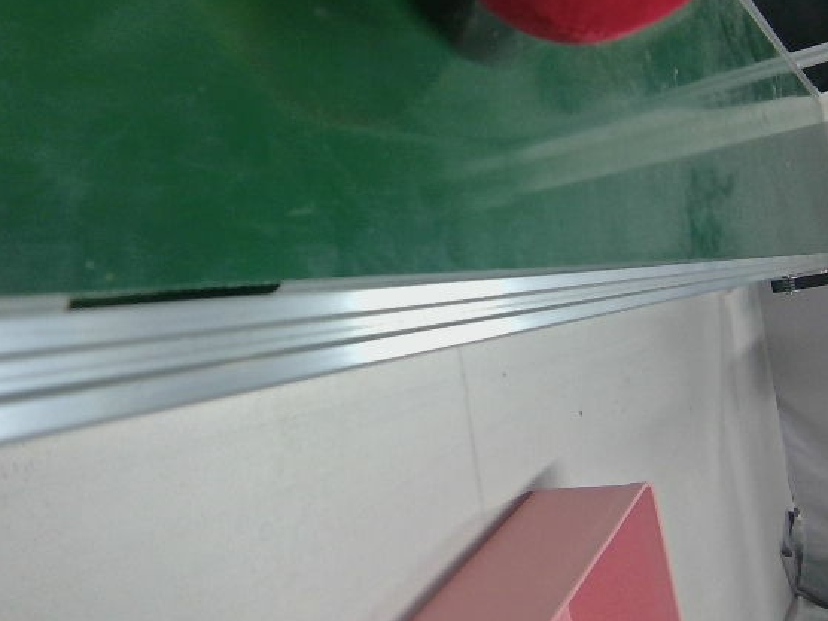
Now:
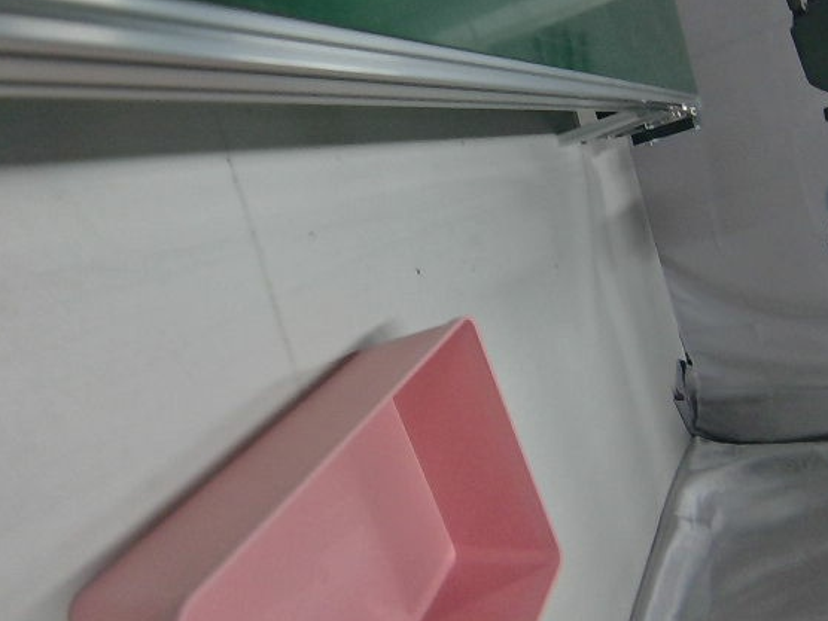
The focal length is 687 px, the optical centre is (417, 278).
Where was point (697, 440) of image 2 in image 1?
[800, 601]
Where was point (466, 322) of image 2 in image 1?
[647, 491]
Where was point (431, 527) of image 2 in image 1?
out of view
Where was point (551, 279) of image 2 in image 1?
[685, 422]
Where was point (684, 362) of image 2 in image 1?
[792, 513]
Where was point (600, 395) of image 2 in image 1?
[718, 545]
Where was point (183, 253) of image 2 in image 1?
[414, 394]
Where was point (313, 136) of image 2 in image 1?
hidden
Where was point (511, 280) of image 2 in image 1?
[653, 423]
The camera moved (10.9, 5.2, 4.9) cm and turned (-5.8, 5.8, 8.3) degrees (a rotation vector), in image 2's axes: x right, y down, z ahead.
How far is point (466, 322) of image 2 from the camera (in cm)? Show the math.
Same point in image 1: (647, 491)
Lens distortion: small
Corrected for the turn = (647, 491) rotated by (5.8, -5.8, -8.3) degrees = (590, 384)
Parallax in x = 590 - 466 = 124 px
Pixels from centre = 590 - 417 = 173 px
Depth = (focal length × move right - pixels from centre × move ahead) / parallax = (687 × 10.9 - 173 × 4.9) / 124 = (7488.3 - 847.7) / 124 = 6640.6 / 124 = 53.6 cm
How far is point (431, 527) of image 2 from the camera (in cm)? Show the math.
Same point in image 1: out of view, so can't triangulate
Estimated depth ≈ 60.8 cm
